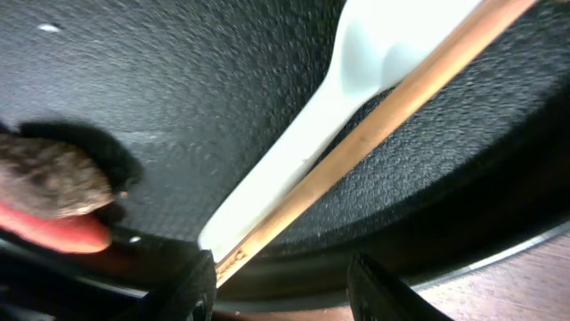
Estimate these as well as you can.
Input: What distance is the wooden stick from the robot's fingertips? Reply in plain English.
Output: Distance from the claw tips to the wooden stick is estimated at 3.5 in.
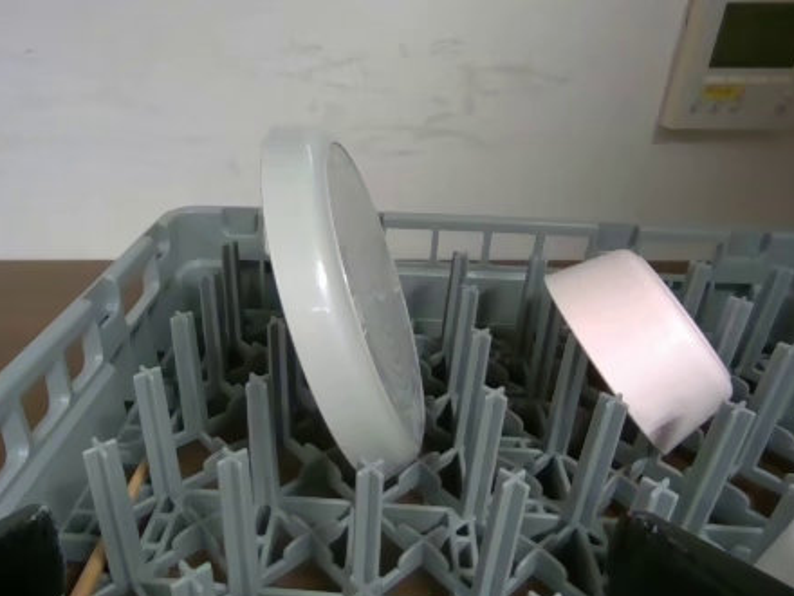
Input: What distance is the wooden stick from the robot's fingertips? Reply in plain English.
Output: Distance from the claw tips to the wooden stick is estimated at 8.3 in.
